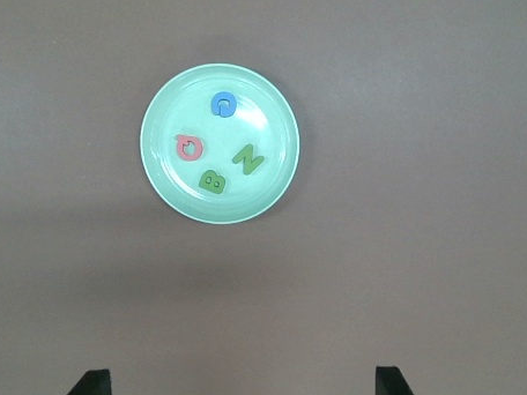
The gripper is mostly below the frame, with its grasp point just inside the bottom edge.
Query: From the gripper's perspective, how far above or below its aim is the mint plate near (274, 125), in cm?
Result: up by 12.4 centimeters
Query: what's the forward distance to the mint plate near (274, 125) from the fingertips along the gripper's axis
Report lengths in cm.
Result: 42.3 centimeters
Query: Which way is the mint plate near (274, 125), left or right of the gripper jaws?
Result: right
